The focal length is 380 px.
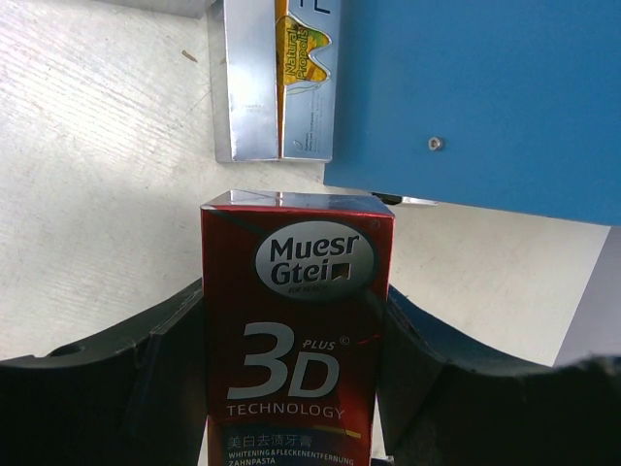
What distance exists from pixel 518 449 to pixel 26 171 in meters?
0.302

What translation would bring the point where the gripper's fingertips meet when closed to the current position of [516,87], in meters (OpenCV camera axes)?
(0.110, -0.092, 0.041)

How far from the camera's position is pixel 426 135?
0.244 metres

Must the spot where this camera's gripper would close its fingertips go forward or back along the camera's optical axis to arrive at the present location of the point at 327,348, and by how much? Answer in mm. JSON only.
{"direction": "back", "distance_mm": 32}

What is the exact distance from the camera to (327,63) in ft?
0.967

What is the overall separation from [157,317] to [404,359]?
0.201ft

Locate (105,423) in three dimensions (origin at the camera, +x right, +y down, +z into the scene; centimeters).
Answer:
(-3.3, 3.0, 6.2)

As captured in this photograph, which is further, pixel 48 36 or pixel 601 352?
pixel 601 352

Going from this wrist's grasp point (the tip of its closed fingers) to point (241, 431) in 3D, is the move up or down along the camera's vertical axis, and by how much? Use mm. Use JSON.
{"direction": "down", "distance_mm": 47}

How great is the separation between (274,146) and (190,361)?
0.207 m

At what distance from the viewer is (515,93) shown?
0.191 m

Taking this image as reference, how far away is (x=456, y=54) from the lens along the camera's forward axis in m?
0.221

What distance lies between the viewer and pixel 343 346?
0.386 feet

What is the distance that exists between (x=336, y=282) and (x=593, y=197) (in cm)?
12.8

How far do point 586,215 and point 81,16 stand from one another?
314 millimetres

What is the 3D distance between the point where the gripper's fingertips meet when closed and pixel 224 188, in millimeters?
187

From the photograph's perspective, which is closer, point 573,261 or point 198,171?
point 198,171

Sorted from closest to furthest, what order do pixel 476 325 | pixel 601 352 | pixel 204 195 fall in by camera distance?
pixel 204 195, pixel 476 325, pixel 601 352

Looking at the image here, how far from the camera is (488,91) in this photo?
20.4 cm

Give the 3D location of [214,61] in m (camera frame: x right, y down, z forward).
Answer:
(-0.069, -0.129, 0.279)

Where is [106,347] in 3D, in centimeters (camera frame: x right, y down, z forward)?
(-4.0, 2.2, 7.5)

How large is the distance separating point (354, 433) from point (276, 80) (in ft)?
0.779

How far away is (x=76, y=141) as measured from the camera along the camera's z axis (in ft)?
0.851

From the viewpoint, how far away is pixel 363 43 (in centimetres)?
29.6

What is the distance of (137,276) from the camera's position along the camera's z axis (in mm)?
295

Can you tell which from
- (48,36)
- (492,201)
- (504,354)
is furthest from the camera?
(48,36)

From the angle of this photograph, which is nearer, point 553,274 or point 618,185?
point 618,185
